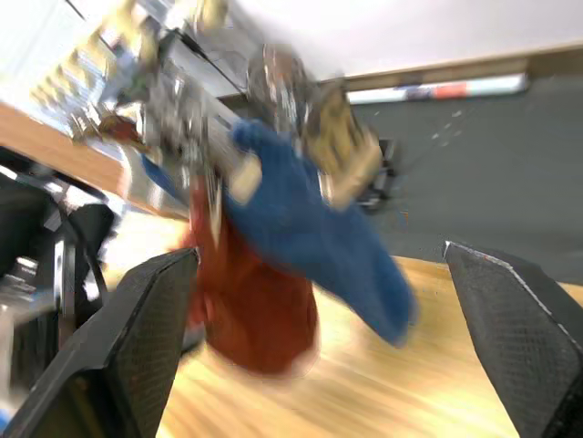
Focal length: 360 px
<question>Which is closer to the camera if you compare the spot at (543, 366) and the spot at (377, 351)? Reply in plain English.</question>
<answer>The spot at (543, 366) is nearer the lens.</answer>
<question>Need depth of the spot at (444, 386) from the camera. Reply in plain English.</question>
<answer>Estimated at 29.2 centimeters.</answer>
<question>Give me the depth of the spot at (512, 270). Reply in plain English.</question>
<answer>The spot at (512, 270) sits about 7.5 centimeters away.</answer>
<question>Depth of the spot at (516, 370) from the viewer? Reply in plain English.</question>
<answer>It's roughly 7.2 centimeters from the lens.</answer>
<question>Depth of the spot at (545, 275) from the viewer? Reply in plain English.</question>
<answer>It's about 7.4 centimeters away.</answer>
<question>The spot at (148, 318) is how far from the camera? Reply in plain English.</question>
<answer>It's 7.1 centimeters away.</answer>
